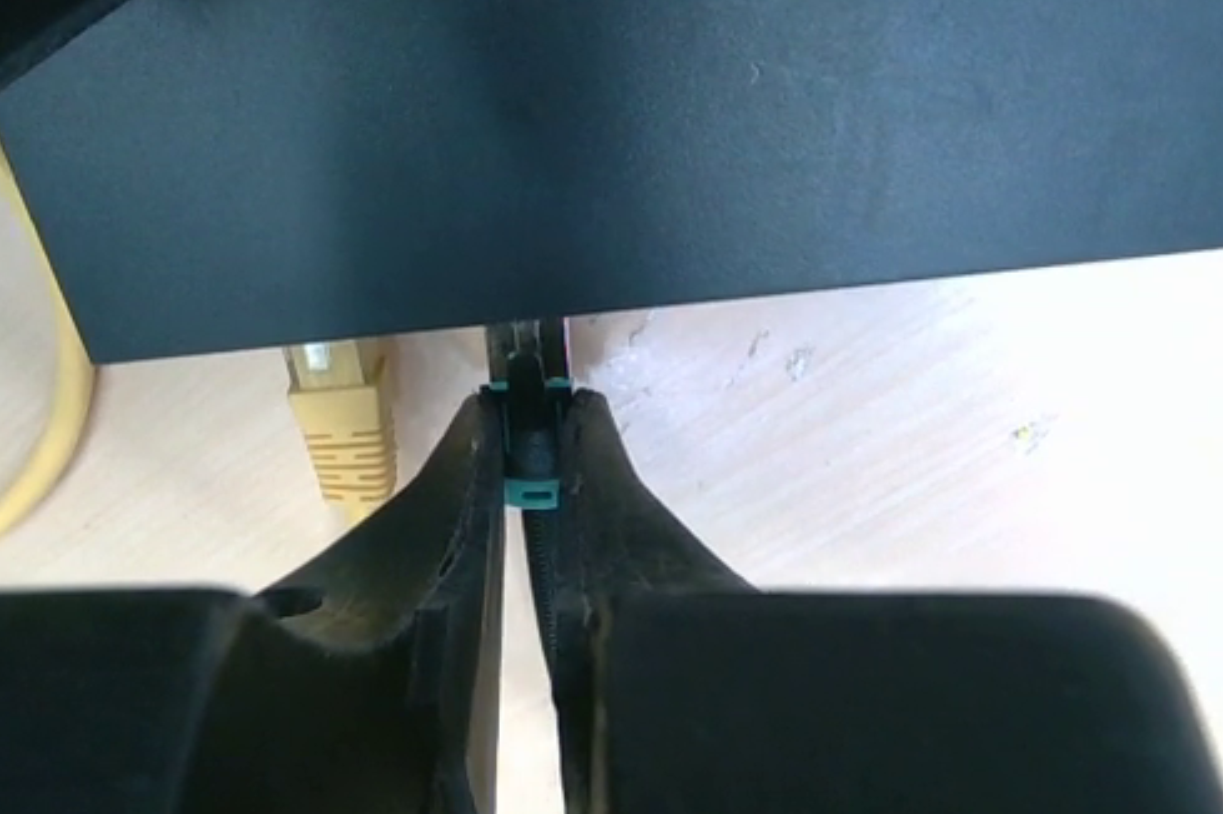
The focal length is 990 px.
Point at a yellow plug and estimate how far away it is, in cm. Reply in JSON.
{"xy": [340, 423], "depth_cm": 13.9}
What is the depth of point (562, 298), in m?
0.119
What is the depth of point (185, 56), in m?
0.104
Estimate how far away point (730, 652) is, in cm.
3.3
